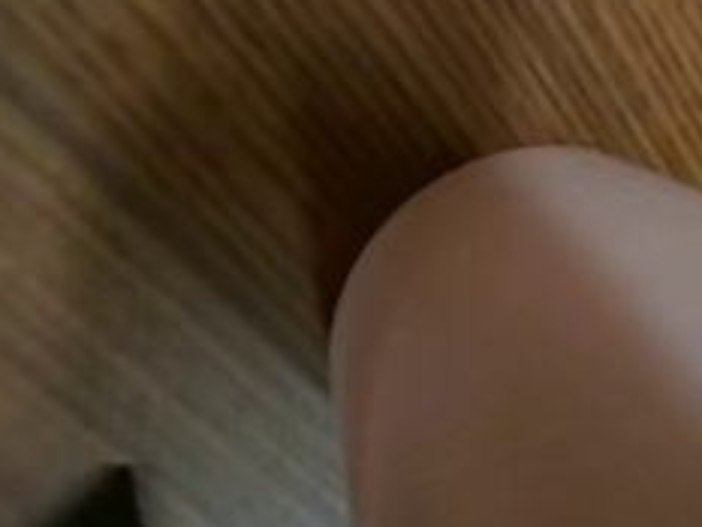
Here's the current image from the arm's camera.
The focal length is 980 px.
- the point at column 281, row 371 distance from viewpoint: 14.6 centimetres
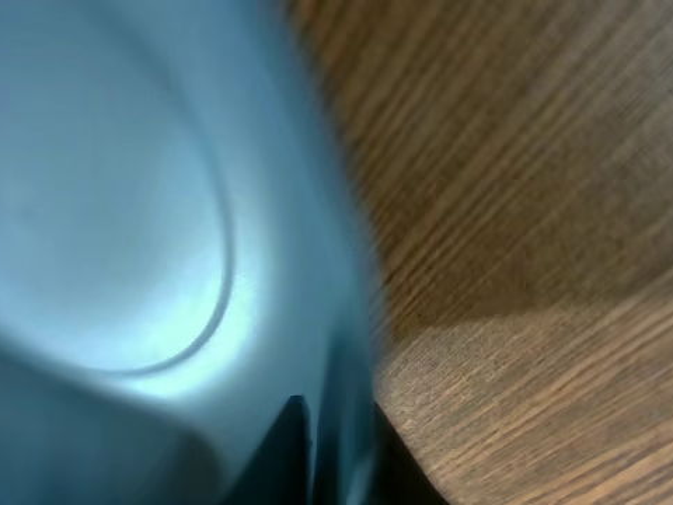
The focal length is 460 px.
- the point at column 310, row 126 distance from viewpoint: 9.4 centimetres
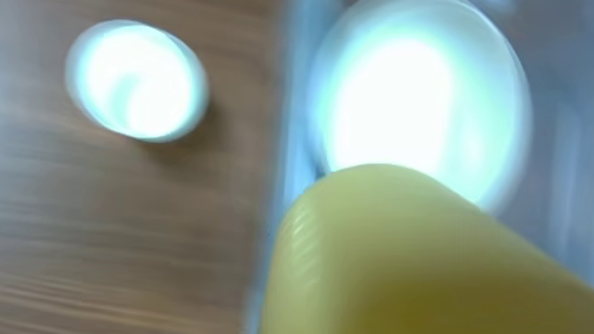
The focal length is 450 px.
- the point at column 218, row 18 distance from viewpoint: 40.4 centimetres
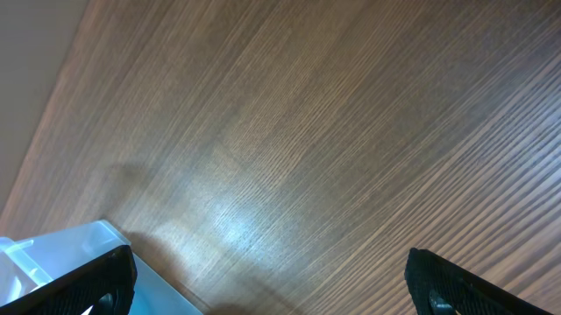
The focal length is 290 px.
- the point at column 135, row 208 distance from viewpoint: 43.0 centimetres
